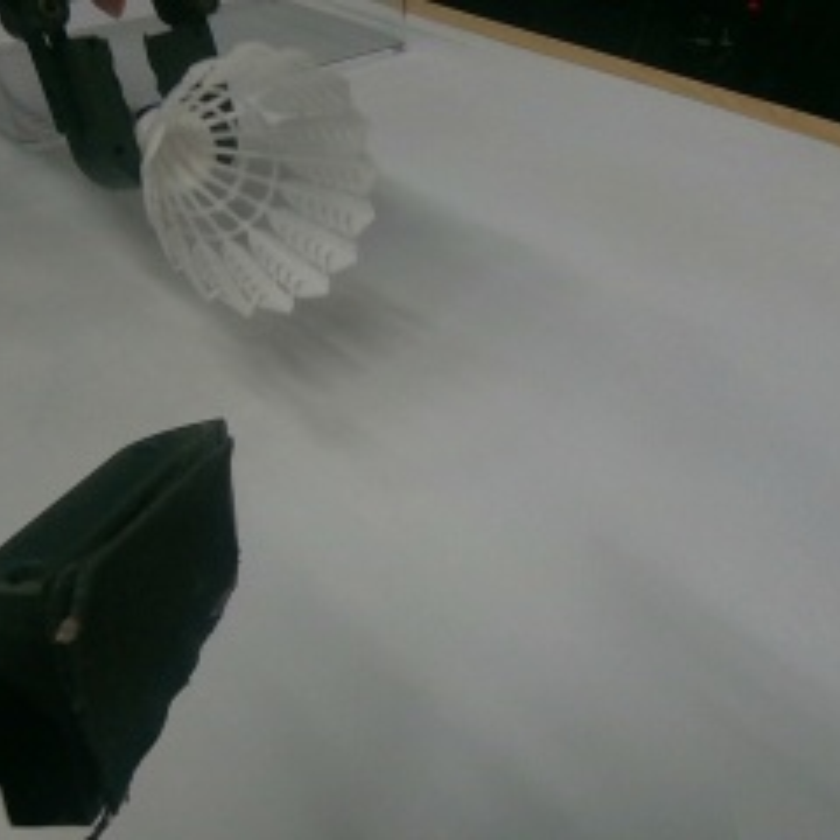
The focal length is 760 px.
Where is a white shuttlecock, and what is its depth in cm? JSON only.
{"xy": [257, 166], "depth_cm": 19.7}
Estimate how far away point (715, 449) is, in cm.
22.4
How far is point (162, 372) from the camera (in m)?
0.237
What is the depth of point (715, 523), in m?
0.202
